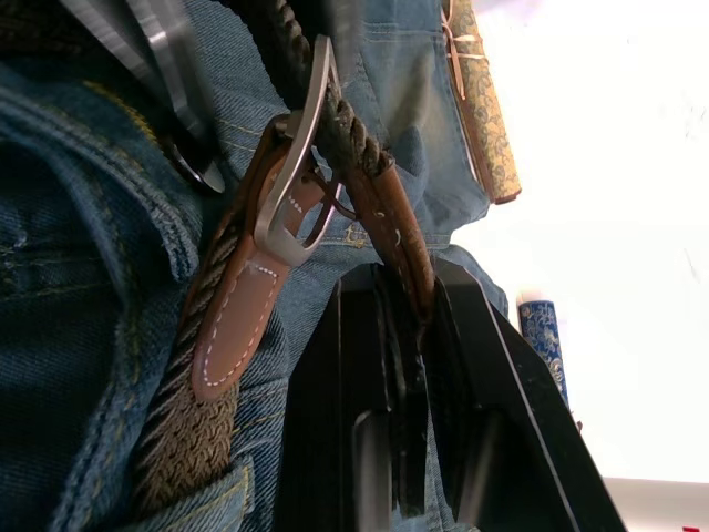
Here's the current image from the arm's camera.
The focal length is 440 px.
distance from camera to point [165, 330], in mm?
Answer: 93 millimeters
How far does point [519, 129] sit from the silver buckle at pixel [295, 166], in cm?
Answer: 57.7 centimeters
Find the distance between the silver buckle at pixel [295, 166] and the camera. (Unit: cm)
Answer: 7.4 centimeters
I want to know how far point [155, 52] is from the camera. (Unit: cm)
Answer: 7.7 centimeters
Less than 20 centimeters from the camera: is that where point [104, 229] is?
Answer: Yes
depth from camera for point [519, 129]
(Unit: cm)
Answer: 57.7 centimeters
